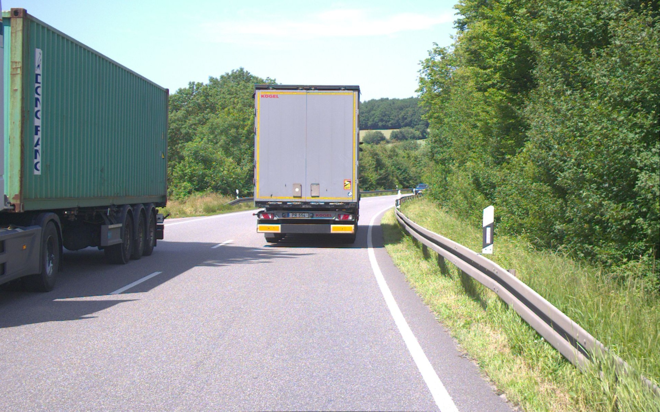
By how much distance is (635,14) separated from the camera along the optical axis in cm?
1477

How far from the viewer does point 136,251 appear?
23131 mm

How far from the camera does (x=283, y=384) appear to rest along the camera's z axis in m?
9.09

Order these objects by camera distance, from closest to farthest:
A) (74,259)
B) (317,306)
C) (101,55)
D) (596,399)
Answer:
(596,399), (317,306), (74,259), (101,55)

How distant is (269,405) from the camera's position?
324 inches

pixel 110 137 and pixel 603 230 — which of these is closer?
pixel 603 230

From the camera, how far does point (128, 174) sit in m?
21.3

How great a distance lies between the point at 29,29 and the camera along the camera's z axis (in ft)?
48.4

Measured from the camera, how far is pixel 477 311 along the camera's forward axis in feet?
43.6

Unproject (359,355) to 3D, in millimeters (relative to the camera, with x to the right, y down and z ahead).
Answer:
(288, 1387, 10711)

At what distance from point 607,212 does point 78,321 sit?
666cm

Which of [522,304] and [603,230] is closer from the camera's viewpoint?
[522,304]

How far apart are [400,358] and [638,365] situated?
3.72 metres

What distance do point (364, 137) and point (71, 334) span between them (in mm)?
16328

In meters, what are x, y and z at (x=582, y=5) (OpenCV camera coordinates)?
(3.99, -3.06, 18.46)

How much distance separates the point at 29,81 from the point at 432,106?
174ft

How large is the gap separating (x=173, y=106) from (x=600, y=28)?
11.7 metres

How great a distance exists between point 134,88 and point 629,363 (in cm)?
1626

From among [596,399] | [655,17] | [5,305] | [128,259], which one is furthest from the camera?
[128,259]

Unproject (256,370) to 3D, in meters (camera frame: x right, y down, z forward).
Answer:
(-0.59, 1.39, 9.75)

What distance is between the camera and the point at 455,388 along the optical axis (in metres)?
9.03

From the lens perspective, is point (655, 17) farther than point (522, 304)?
Yes

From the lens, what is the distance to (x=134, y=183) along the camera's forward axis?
72.4ft
